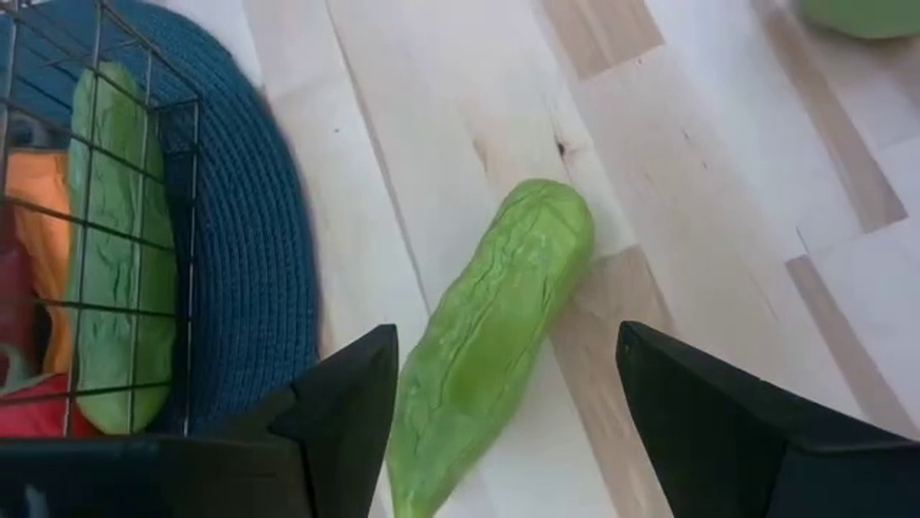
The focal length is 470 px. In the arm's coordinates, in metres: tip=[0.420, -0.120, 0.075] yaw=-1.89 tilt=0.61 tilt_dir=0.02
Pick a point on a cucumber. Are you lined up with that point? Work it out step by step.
Cucumber: at (467, 369)
Spot straight below the gripper: (527, 351)
Error right in the picture ≈ -0.019 m
Error up in the picture ≈ -0.006 m
Picture right, in the arm's axes = (cos(yaw), sin(yaw)) = (cos(-1.89), sin(-1.89)) = (-0.314, -0.949)
Picture up, in the arm's axes = (-sin(yaw), cos(yaw)) = (0.949, -0.314)
Move = error right × picture right + error up × picture up = -0.019 × (-0.314, -0.949) + (-0.006) × (0.949, -0.314) = (0.000, 0.020) m
Goal = tip + move = (0.420, -0.120) + (0.000, 0.020) = (0.420, -0.100) m
Distance to move = √(0.000² + 0.020²) = 0.02000 m
Lined up (within 0.02 m)? 0.02000 ≥ 0.02, so no
